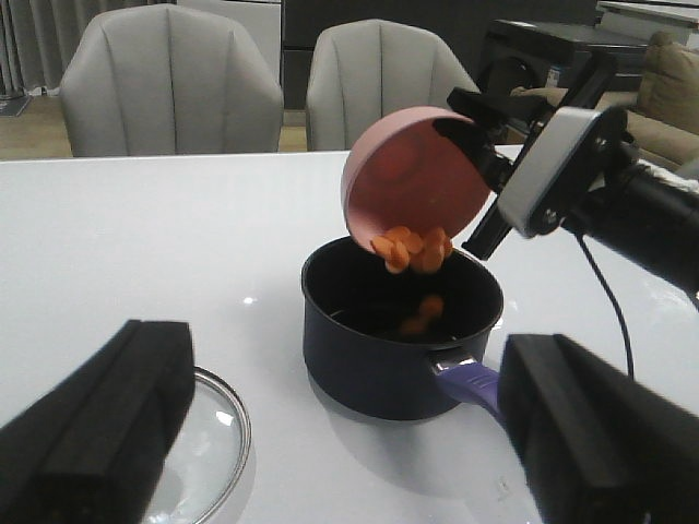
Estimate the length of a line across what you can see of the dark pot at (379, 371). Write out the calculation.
Actual size ≈ 14.3 cm
Edge pixels: (304, 319), (485, 343)
Size in the image = √((485 − 304)² + (343 − 319)²) = 183 px
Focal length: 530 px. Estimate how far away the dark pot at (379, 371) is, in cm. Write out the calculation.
Depth = focal length × actual size / size in the image = 530 × 14.3 / 183 = 41.4 cm
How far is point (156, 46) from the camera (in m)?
1.26
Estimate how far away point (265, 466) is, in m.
0.39
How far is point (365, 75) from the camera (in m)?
1.39
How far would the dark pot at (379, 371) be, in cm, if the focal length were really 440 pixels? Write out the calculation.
Depth = focal length × actual size / size in the image = 440 × 14.3 / 183 = 34.4 cm
